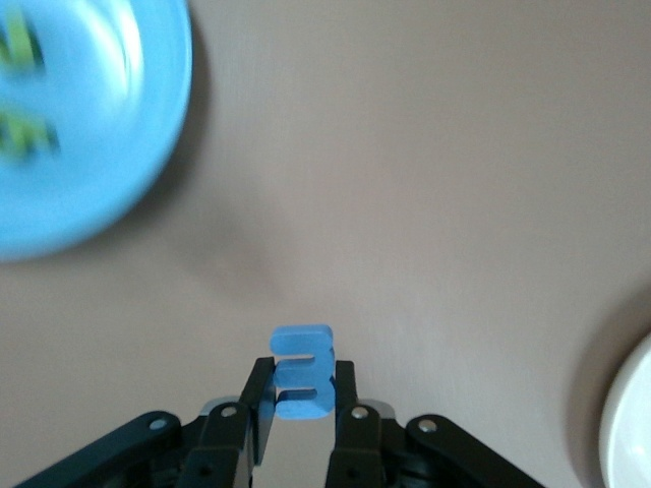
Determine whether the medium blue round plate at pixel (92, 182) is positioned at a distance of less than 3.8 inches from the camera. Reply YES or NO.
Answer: NO
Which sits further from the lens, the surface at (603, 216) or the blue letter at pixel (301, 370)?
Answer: The surface at (603, 216)
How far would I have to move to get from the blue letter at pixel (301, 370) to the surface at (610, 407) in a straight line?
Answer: 9.1 inches
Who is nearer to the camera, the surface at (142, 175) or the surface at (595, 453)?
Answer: The surface at (142, 175)
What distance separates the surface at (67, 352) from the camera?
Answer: 8.8 inches
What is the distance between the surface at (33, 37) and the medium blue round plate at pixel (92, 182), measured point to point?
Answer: 3.1 inches
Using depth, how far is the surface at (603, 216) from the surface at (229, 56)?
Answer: 10.1 inches
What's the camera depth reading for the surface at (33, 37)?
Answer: 7.9 inches
